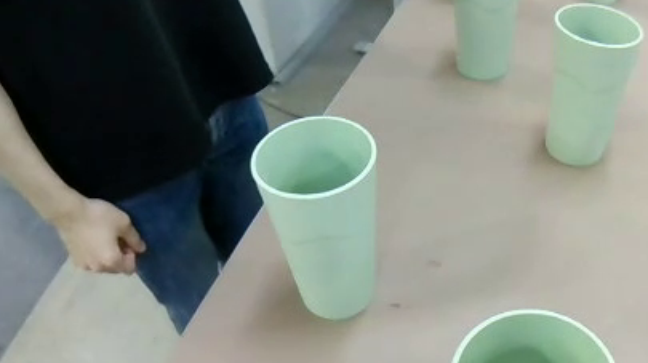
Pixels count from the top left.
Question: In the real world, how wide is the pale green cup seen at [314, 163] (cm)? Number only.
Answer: 7.5

